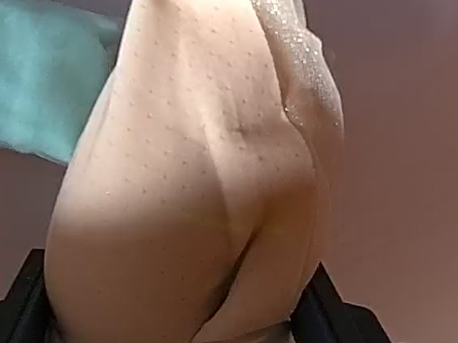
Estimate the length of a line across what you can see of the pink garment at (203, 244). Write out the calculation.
True size ≈ 5.2 cm
Edges: (54, 211), (313, 269)
Size in pixels = √((313 − 54)² + (269 − 211)²) = 265 px
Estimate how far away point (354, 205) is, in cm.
18.3
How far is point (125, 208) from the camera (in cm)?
8.8
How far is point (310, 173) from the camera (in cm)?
8.6
